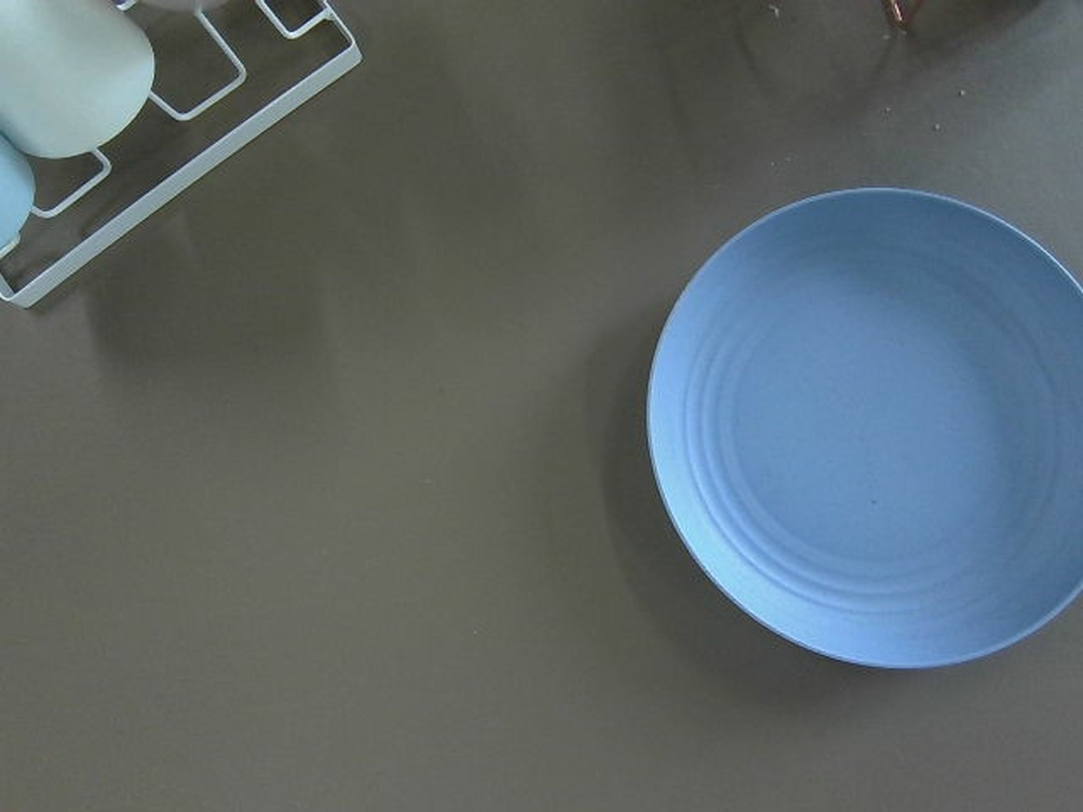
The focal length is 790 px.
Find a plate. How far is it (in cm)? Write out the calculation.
Location: (870, 432)
Endpoints: (864, 188), (864, 663)
Span in the image = 663 − 188 = 475 px
Real span ≈ 22.4 cm
Depth = focal length × real span / span in the image = 790 × 22.4 / 475 = 37.3 cm
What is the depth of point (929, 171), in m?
0.411
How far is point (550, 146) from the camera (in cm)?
41.7
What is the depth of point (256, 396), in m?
0.405
